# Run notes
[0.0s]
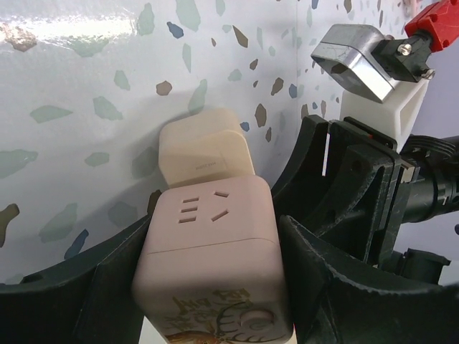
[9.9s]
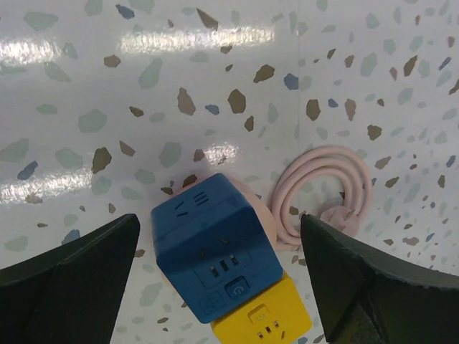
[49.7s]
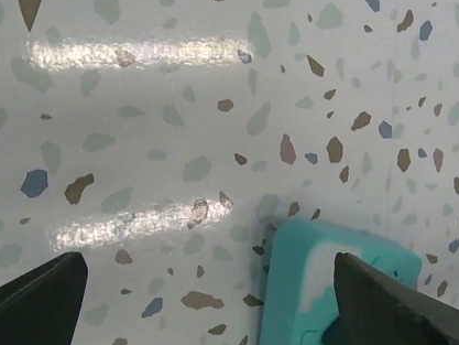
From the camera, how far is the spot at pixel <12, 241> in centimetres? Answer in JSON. {"estimate_cm": 22.3}
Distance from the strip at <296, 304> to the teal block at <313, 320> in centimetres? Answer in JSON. {"estimate_cm": 2.1}
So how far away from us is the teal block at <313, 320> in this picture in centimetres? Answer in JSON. {"estimate_cm": 26.8}
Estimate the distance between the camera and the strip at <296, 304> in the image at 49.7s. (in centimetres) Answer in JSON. {"estimate_cm": 25.8}
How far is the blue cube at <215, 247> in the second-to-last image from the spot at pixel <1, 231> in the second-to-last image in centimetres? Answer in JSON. {"estimate_cm": 15.9}
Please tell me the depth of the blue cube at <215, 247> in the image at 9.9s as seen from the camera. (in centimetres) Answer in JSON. {"estimate_cm": 15.0}
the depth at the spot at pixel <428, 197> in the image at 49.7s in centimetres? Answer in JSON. {"estimate_cm": 36.0}
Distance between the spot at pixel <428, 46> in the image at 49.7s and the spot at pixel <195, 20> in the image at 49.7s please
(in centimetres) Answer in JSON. {"estimate_cm": 19.3}
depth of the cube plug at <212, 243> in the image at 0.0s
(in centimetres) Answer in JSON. {"estimate_cm": 10.3}
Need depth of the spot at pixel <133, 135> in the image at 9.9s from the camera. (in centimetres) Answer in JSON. {"estimate_cm": 20.2}
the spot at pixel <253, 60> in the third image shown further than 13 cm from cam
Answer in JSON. {"estimate": true}
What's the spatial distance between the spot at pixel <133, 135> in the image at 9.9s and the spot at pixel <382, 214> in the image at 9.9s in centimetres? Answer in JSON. {"estimate_cm": 27.9}
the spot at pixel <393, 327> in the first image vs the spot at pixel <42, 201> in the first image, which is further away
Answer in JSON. {"estimate": "spot at pixel <42, 201> in the first image"}
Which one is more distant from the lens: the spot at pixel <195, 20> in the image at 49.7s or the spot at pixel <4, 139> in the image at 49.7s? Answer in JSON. {"estimate": "spot at pixel <195, 20> in the image at 49.7s"}
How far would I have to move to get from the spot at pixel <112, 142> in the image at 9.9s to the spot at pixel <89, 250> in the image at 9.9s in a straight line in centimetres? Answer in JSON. {"estimate_cm": 11.8}
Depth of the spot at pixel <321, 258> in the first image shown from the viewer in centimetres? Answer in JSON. {"estimate_cm": 8.6}
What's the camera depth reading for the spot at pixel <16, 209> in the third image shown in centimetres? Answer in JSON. {"estimate_cm": 22.2}
